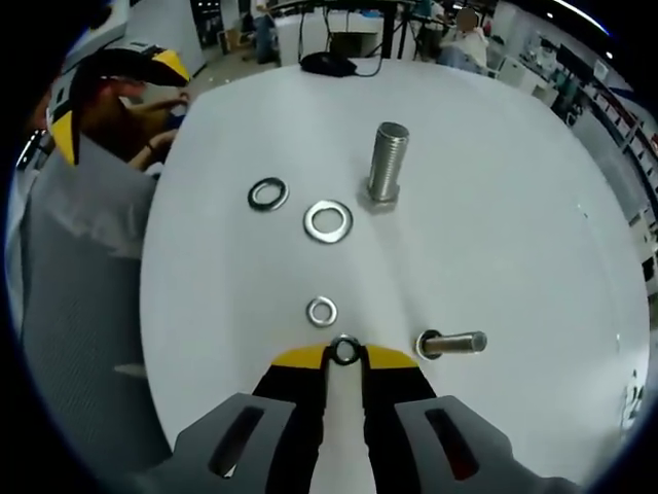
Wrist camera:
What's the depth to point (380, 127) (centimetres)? It's about 11 cm away.
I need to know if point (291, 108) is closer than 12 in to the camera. Yes
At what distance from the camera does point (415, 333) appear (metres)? 0.13 m, roughly.
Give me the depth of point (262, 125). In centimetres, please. Its depth is about 22 cm.
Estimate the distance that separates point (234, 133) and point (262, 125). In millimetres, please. Around 36 mm, point to point.
